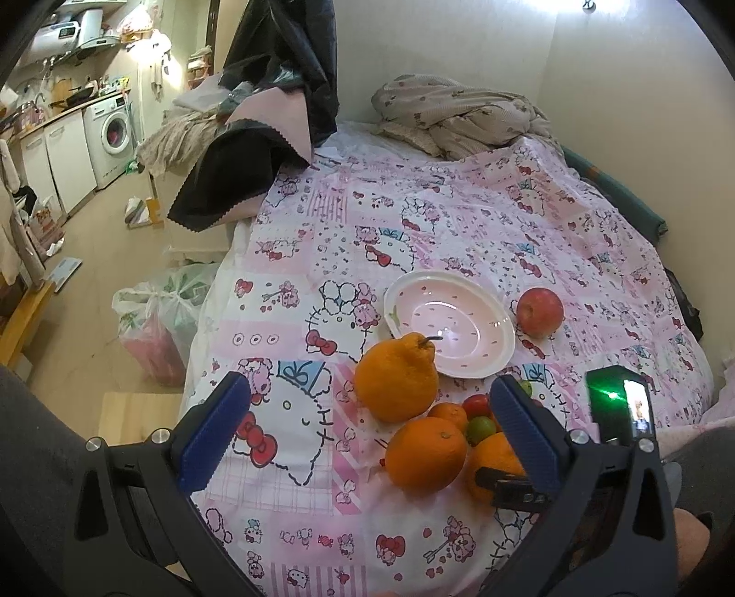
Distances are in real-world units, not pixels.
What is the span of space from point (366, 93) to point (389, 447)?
1.717m

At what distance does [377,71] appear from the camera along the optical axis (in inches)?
49.57

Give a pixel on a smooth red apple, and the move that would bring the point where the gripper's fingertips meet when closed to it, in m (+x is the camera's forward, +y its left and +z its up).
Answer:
(540,312), offset (0.256, -0.269, 0.006)

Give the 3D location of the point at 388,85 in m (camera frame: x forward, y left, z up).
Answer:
(1.058, -0.088, 0.974)

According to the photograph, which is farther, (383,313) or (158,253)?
(158,253)

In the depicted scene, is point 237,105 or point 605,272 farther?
point 605,272

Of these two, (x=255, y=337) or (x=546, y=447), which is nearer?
(x=546, y=447)

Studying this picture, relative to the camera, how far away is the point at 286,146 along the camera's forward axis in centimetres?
48.5

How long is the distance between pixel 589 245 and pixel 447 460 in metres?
0.786

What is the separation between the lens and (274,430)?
0.247 m

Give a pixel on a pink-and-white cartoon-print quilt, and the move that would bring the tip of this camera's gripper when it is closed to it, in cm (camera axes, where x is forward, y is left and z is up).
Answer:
(414,221), offset (48.4, -10.0, 19.9)

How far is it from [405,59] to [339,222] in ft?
4.633

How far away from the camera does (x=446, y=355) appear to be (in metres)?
0.366

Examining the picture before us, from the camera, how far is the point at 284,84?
24.78 inches

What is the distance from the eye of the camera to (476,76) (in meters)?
1.276

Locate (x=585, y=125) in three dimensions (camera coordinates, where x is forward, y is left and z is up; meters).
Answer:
(1.024, -1.215, 0.954)

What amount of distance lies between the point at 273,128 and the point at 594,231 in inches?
34.95

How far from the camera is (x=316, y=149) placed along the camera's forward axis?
80.4 cm

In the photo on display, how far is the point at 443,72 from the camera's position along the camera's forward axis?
49.94 inches
